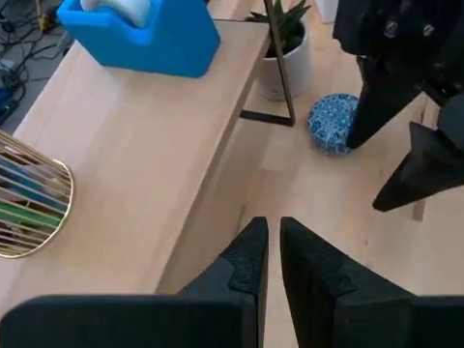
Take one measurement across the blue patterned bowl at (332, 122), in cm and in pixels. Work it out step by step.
True size ≈ 6.4 cm
Edge pixels: (327, 151), (335, 93)
Size in the image = √((335 − 327)² + (151 − 93)²) = 59 px
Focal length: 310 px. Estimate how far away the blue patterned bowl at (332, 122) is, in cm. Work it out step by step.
Distance from the camera = focal length × true size ÷ size in the image = 310 × 6.4 ÷ 59 = 33.6 cm
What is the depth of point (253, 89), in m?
0.416
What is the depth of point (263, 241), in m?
0.084
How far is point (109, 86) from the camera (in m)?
0.270
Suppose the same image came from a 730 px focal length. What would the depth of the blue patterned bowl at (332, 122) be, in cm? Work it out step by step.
Distance from the camera = focal length × true size ÷ size in the image = 730 × 6.4 ÷ 59 = 79.2 cm
